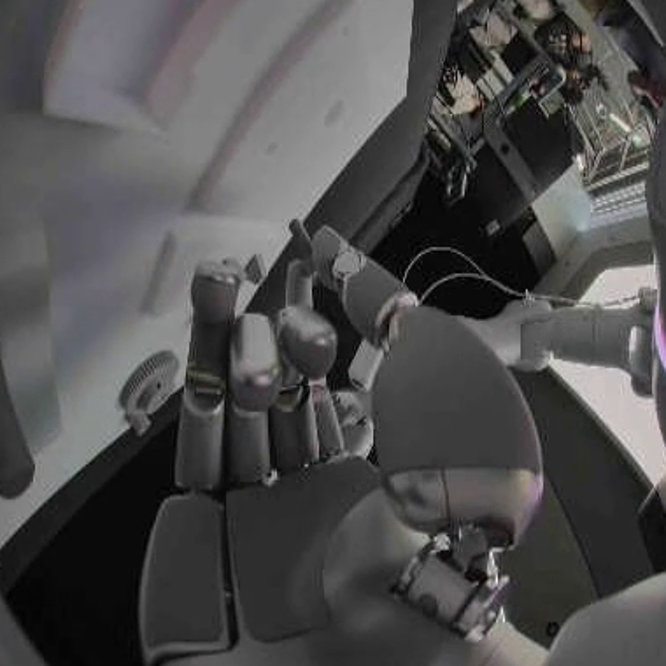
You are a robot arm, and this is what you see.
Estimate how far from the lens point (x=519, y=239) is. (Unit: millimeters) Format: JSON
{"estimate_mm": 2572}
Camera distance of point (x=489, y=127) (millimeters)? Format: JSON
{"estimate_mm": 699}
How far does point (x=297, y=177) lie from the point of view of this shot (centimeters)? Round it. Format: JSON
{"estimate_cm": 16}
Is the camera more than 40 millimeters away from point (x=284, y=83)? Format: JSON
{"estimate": true}
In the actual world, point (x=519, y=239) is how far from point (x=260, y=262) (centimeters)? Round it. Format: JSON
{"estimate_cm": 373}
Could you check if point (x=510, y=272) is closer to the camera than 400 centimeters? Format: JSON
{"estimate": true}
